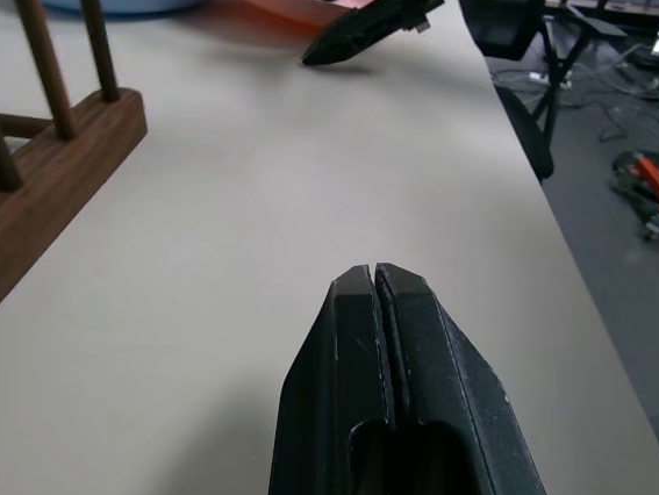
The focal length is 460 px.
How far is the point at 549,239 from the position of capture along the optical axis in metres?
0.196

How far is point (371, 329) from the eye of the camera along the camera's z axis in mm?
71

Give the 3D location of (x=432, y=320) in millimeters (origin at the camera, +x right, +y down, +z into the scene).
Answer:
(16, 12, 73)

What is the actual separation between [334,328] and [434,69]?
1.019ft

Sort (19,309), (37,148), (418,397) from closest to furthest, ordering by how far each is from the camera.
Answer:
(418,397)
(19,309)
(37,148)

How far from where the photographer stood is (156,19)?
0.354 metres

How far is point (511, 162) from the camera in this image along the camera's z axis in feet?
0.804

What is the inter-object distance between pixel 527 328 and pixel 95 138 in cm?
18.0

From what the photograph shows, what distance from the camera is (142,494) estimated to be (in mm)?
103

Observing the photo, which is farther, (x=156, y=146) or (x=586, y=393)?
(x=156, y=146)

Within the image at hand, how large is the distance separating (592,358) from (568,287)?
33 mm

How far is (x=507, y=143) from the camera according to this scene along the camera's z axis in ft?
0.857

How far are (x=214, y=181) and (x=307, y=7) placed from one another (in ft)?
0.603

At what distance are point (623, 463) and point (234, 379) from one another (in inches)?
4.25

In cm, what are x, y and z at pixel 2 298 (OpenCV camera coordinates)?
(-10.0, 1.6, 14.0)

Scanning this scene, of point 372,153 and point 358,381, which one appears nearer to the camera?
point 358,381

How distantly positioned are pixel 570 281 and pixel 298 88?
0.629 ft

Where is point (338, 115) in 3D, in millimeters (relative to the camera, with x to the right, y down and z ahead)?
(5, -76, 262)

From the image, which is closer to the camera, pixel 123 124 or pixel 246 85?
pixel 123 124

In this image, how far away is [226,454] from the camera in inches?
4.39

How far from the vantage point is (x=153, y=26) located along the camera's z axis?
341 millimetres

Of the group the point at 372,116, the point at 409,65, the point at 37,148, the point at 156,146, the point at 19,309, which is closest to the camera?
the point at 19,309

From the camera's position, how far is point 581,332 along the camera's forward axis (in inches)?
6.21
